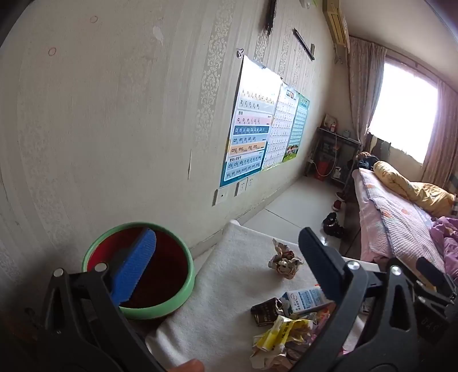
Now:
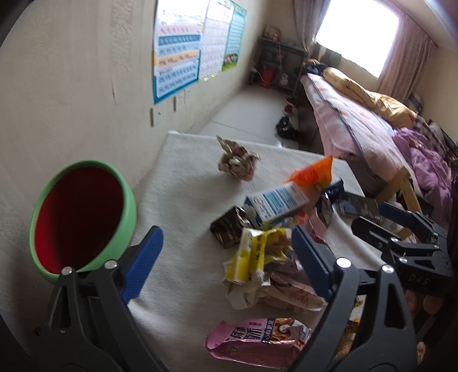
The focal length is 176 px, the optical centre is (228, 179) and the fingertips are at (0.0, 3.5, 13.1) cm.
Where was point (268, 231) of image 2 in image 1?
[295, 320]
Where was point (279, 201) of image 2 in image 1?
[309, 299]
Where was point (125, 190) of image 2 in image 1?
[191, 264]
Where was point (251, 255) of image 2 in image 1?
[279, 333]
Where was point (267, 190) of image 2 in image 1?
[302, 289]
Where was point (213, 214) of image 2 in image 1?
[256, 300]
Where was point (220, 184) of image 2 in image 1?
[267, 278]
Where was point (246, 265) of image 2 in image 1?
[274, 339]
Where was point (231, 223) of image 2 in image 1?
[269, 309]
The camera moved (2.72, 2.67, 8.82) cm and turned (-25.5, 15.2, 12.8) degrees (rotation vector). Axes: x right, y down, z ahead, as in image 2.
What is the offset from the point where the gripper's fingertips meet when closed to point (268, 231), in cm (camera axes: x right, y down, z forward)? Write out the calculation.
Same point in image 1: (295, 320)
Lens distortion: too large to triangulate
Estimated depth: about 18.9 cm
Right of the camera: about 4.5 cm
Down from the camera: about 5.9 cm
From the fingertips = (right, down, depth) - fingertips = (4.5, 5.9, 18.9) - (0.0, 3.5, 13.1) = (4.5, 2.4, 5.8) cm
Between the fingers? no
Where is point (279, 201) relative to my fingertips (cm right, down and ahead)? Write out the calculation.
Same point in image 1: (309, 299)
Lens distortion: too large to triangulate
Estimated depth: about 27.9 cm
Right of the camera: about 8.4 cm
Down from the camera: about 3.6 cm
From the fingertips = (right, down, depth) - fingertips = (8.4, 3.6, 27.9) - (0.0, 3.5, 13.1) = (8.4, 0.1, 14.8) cm
Between the fingers? no
